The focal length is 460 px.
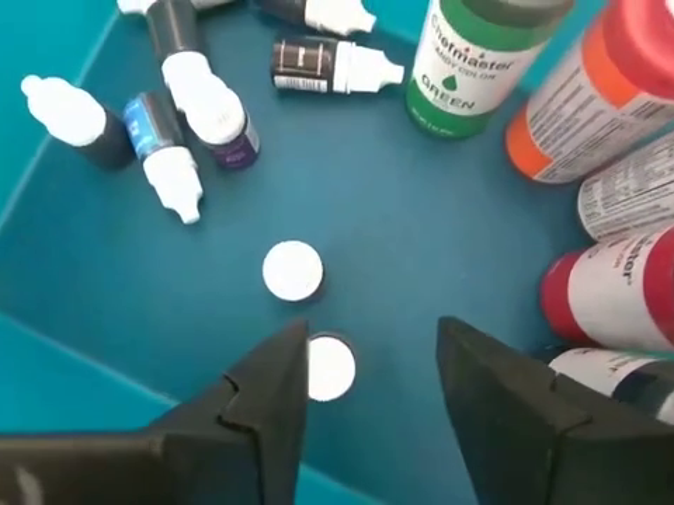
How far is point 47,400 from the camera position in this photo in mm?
132

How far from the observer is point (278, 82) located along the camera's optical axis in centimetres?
16.7

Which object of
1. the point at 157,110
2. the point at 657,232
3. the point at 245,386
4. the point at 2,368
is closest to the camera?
the point at 245,386

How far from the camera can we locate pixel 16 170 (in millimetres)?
171

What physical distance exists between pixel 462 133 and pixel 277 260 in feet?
0.289

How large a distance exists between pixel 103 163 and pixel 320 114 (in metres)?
0.084

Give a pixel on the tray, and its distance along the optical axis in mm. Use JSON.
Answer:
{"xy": [443, 240], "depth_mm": 171}

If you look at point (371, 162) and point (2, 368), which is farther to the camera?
point (371, 162)

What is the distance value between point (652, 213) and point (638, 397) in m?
0.061

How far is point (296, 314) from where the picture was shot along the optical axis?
168 millimetres

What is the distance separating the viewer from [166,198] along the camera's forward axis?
159 mm

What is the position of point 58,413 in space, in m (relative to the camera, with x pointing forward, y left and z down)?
(0.128, 0.080, 0.046)

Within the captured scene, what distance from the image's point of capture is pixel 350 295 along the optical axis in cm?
16.9

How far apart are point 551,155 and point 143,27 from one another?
163 millimetres

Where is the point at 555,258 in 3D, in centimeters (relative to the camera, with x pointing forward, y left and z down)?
(17.0, -8.1, 0.2)

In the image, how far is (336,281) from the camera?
170mm

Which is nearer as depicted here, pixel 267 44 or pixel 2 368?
pixel 2 368

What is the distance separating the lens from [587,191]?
0.161 meters
